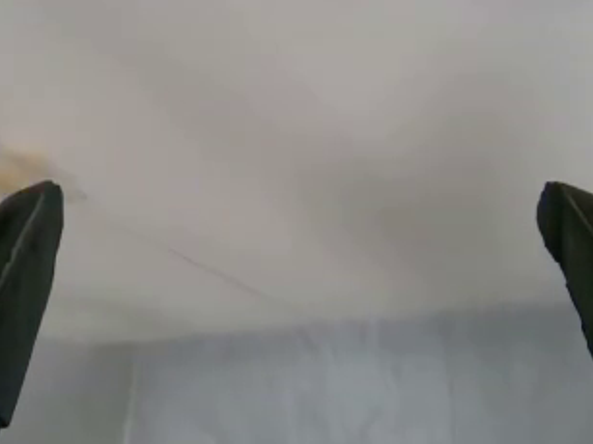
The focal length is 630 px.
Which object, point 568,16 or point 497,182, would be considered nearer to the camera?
point 568,16

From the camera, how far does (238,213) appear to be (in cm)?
38.6

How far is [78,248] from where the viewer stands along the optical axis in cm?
47.5

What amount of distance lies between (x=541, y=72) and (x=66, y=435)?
0.870 metres

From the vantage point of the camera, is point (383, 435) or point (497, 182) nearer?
point (497, 182)

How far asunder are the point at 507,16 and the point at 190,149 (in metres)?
0.164

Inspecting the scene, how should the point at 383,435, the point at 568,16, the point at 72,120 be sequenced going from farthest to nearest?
the point at 383,435, the point at 72,120, the point at 568,16

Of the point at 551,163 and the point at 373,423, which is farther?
the point at 373,423

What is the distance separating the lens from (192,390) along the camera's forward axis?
1.026m

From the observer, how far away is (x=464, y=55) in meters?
0.235

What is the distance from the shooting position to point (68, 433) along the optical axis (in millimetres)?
904

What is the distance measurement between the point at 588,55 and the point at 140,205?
0.259 m

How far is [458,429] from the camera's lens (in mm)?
776

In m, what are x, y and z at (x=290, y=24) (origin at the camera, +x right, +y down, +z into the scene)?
(-0.003, -0.071, 0.224)

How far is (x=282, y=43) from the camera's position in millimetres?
235

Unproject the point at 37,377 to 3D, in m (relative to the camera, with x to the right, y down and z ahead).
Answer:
(-0.371, 0.223, 0.876)

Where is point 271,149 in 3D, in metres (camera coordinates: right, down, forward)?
(-0.013, -0.035, 0.310)

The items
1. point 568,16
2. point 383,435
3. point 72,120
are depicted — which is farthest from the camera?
point 383,435

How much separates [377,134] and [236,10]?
97 mm

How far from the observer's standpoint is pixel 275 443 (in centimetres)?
91.1

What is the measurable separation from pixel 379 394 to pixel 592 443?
0.840ft

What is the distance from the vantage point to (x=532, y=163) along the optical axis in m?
0.304

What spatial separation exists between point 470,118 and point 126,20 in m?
0.147
